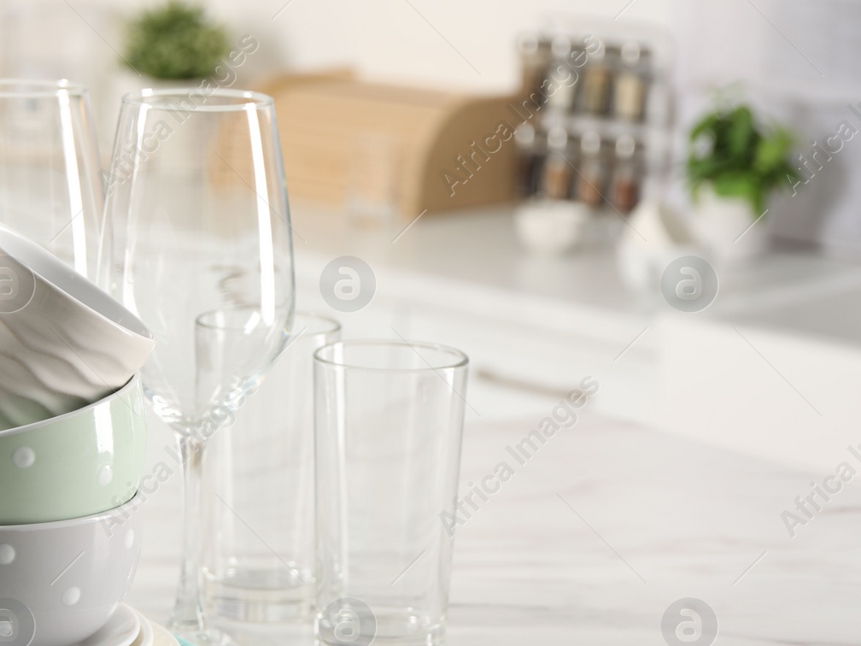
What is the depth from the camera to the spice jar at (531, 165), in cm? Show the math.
Edges: (527, 120), (530, 197)
Physical span across the line of sight ≈ 9.5 cm
Span in the image = sqrt((530 - 527)^2 + (197 - 120)^2) = 77 px
Focal length ≈ 2850 px
Distance from the camera = focal length * physical span / span in the image = 2850 * 9.5 / 77 = 351.6 cm
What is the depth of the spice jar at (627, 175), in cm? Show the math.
Edges: (632, 135), (622, 214)
Physical span across the line of sight ≈ 9.5 cm
Span in the image = sqrt((632 - 622)^2 + (214 - 135)^2) = 80 px
Distance from the camera = focal length * physical span / span in the image = 2850 * 9.5 / 80 = 338.4 cm
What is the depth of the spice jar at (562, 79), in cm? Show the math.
Edges: (569, 40), (558, 112)
Physical span across the line of sight ≈ 8.8 cm
Span in the image = sqrt((569 - 558)^2 + (112 - 40)^2) = 73 px
Distance from the camera = focal length * physical span / span in the image = 2850 * 8.8 / 73 = 343.6 cm
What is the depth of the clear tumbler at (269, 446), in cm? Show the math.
Edges: (256, 315), (232, 620)
Physical span across the line of sight ≈ 15.1 cm
Span in the image = sqrt((256 - 232)^2 + (620 - 315)^2) = 306 px
Distance from the camera = focal length * physical span / span in the image = 2850 * 15.1 / 306 = 140.6 cm
